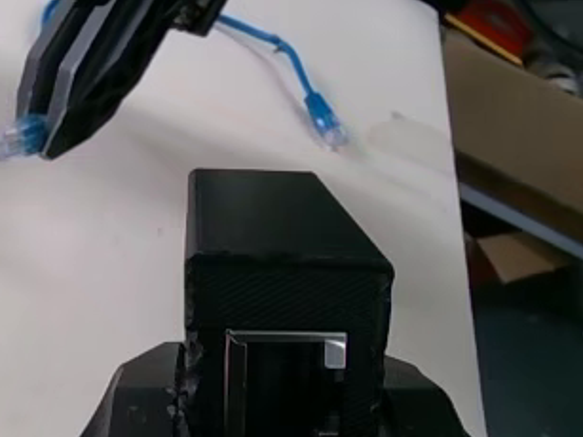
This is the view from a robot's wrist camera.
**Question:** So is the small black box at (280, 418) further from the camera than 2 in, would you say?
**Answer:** yes

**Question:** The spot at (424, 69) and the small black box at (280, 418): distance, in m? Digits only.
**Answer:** 0.533

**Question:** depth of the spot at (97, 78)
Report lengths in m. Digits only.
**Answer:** 0.241

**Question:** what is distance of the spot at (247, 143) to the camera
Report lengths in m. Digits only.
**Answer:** 0.402

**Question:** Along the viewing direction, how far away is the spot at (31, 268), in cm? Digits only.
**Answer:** 26.5

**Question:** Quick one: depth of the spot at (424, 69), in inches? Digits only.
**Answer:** 22.9

